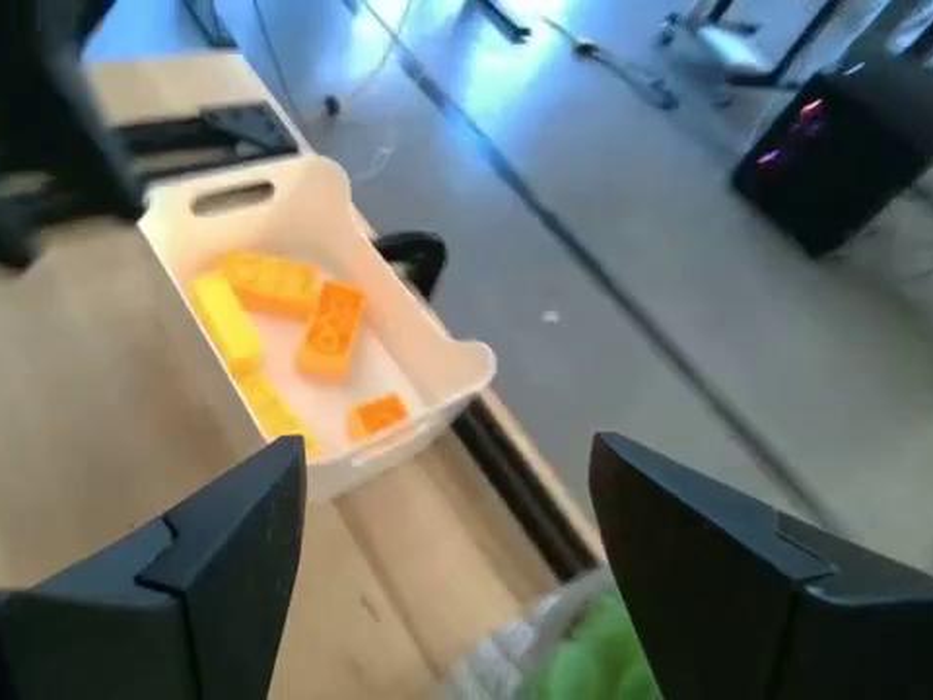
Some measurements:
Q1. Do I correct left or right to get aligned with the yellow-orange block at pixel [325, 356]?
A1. left

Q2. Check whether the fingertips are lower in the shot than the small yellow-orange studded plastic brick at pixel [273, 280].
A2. yep

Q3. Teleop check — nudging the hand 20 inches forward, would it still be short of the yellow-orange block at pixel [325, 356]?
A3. nope

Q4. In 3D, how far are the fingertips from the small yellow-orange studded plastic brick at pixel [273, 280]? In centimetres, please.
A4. 32.6

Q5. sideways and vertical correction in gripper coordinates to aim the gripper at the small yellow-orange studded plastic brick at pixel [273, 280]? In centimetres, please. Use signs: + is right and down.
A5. -9.1, 4.7

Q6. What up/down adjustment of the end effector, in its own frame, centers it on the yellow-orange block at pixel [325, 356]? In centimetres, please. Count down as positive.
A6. 8.5

